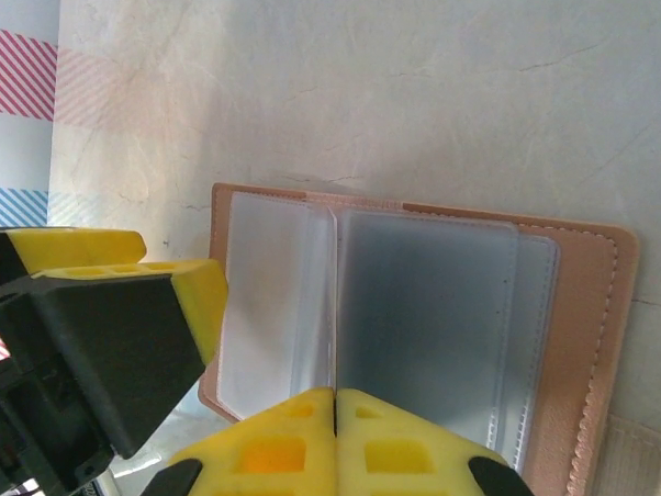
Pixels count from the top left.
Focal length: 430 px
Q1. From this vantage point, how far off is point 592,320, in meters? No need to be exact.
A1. 0.10

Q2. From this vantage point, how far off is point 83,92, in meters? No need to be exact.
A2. 0.38

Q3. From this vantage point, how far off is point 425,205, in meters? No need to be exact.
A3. 0.13

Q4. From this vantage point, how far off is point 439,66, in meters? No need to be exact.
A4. 0.12

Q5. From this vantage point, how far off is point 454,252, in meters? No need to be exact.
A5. 0.12

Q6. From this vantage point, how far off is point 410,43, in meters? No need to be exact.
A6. 0.13

